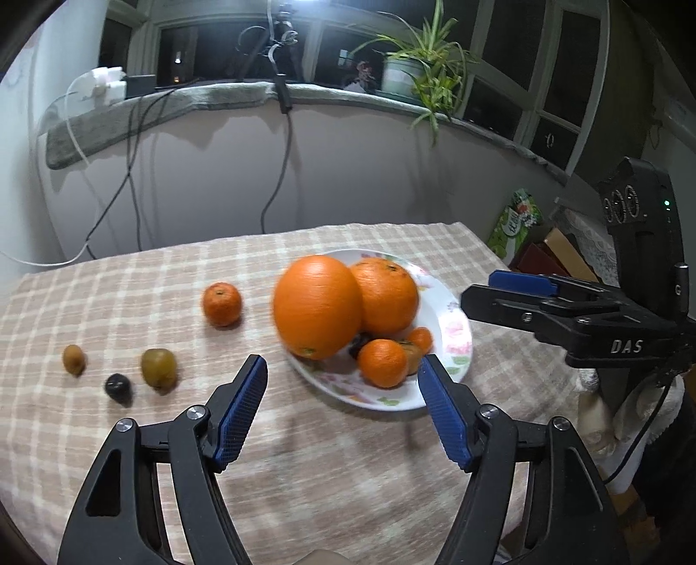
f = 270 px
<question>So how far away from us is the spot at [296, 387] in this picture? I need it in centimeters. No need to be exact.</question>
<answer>about 20 cm</answer>
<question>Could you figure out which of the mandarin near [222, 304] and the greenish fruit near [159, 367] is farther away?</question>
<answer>the mandarin</answer>
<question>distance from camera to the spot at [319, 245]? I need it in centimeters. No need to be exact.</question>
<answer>about 34 cm</answer>
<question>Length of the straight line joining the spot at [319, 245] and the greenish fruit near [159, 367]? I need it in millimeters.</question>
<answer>about 239 mm</answer>
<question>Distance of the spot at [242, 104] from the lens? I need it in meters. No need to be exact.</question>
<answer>about 0.32 m</answer>
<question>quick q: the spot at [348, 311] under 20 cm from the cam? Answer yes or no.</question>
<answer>yes</answer>
